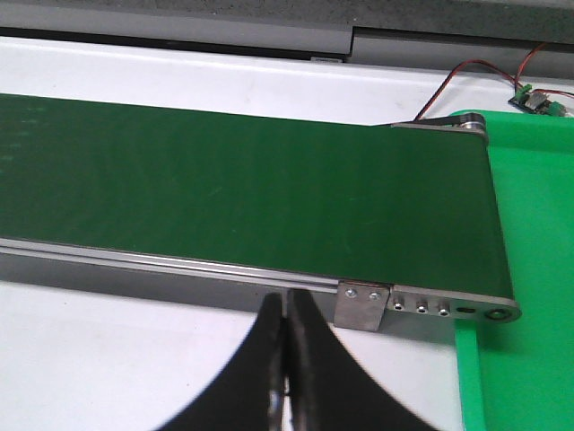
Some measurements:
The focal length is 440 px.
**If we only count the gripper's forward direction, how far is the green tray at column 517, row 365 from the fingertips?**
Around 16 cm

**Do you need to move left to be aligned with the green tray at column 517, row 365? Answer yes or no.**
No

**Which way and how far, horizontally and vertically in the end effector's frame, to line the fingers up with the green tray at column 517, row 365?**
16 cm to the right / 14 cm down

